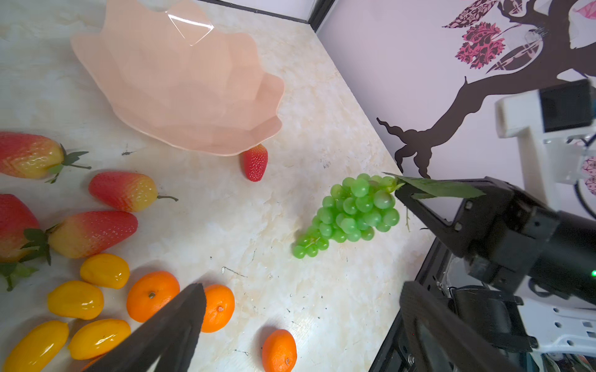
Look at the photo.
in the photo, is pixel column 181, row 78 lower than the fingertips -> no
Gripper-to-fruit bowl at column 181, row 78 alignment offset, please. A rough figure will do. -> 189 mm to the left / 72 mm up
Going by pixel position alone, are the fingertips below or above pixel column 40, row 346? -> above
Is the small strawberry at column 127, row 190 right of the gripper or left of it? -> left
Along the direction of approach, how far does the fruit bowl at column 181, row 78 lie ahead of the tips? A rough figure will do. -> 301 mm
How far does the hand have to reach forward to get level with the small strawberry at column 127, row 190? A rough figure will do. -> 123 mm
